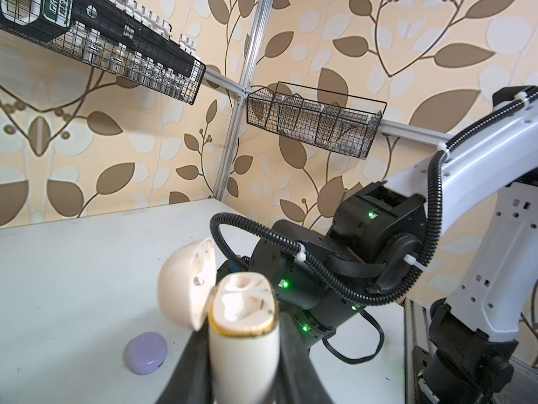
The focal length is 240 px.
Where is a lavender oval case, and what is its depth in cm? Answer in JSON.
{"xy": [146, 349], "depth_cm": 30.9}
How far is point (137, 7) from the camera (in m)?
0.40
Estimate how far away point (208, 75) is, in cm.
74.8
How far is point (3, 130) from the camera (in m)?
0.43
